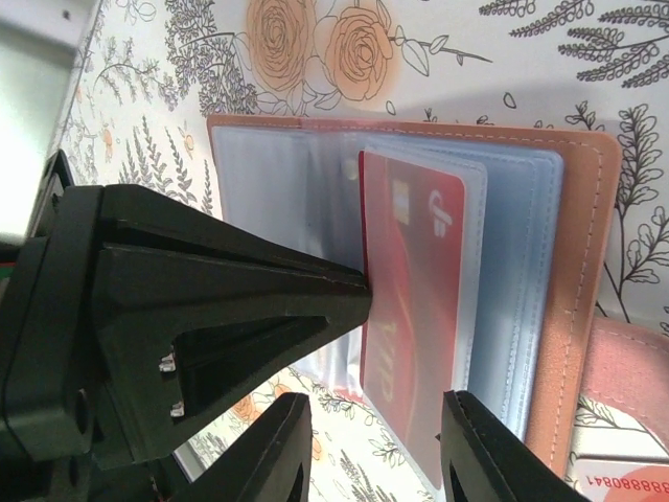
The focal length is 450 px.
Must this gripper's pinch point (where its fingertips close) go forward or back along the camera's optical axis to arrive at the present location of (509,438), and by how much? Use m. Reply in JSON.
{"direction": "back", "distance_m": 0.028}

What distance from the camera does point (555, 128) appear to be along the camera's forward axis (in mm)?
96

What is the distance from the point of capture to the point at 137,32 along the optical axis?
245mm

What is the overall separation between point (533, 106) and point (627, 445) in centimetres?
8.3

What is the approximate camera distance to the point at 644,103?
3.24 inches

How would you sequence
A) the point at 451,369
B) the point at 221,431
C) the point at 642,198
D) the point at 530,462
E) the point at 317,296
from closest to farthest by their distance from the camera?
the point at 530,462, the point at 642,198, the point at 451,369, the point at 317,296, the point at 221,431

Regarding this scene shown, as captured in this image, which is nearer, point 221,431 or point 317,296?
point 317,296

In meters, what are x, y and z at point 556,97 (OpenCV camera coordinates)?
(0.049, -0.034, 0.094)

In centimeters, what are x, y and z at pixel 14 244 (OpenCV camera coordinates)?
(-7.3, -0.1, 10.9)

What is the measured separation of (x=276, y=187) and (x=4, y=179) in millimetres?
82

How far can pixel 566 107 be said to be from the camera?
93 millimetres

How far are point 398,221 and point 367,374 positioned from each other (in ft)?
0.20

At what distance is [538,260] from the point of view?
9.9cm

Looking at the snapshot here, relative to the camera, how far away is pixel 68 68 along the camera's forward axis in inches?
3.14

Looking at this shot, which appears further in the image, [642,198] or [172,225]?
[172,225]

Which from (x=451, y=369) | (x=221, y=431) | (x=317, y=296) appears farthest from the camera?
(x=221, y=431)

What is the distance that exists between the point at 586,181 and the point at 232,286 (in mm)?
87

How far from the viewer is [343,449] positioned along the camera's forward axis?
19.5 cm

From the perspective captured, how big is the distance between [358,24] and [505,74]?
5.1 cm

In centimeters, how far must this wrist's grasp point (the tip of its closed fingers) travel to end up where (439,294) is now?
3.2

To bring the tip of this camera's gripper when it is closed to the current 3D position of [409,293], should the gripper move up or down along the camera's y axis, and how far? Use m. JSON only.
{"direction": "up", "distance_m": 0.023}

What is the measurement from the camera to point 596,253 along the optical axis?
0.09 metres

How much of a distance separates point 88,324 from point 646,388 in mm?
121

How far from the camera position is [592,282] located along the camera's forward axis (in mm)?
95

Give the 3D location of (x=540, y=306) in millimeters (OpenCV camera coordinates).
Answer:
(49, 13, 103)

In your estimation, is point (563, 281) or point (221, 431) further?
point (221, 431)

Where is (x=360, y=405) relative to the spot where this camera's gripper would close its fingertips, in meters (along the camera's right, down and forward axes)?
(0.000, 0.027, 0.083)
